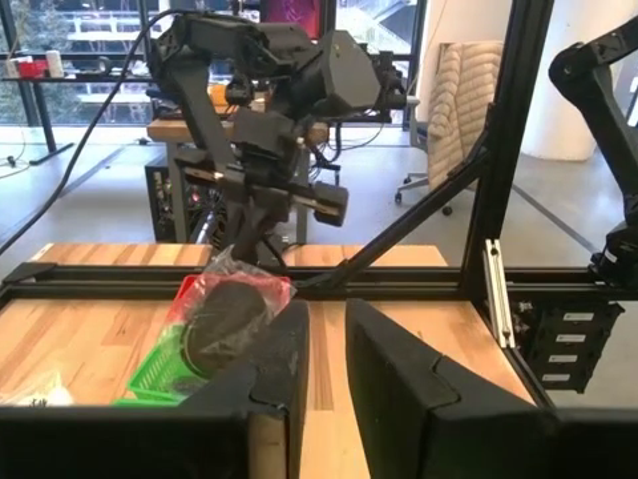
The surface at x=370, y=334 appears at a camera distance of 0.3 feet.
The surface at x=387, y=170 appears at a camera distance of 12.9 feet.
The surface at x=63, y=88 appears at a camera distance of 13.7 feet.
The surface at x=557, y=113 appears at a camera distance of 13.2 feet.
The surface at x=91, y=398 appears at a camera distance of 1.6 feet.
The surface at x=41, y=111 appears at a camera distance of 13.4 feet.
The segment joining the surface at x=41, y=111 and the surface at x=370, y=334 has a length of 16.5 feet.
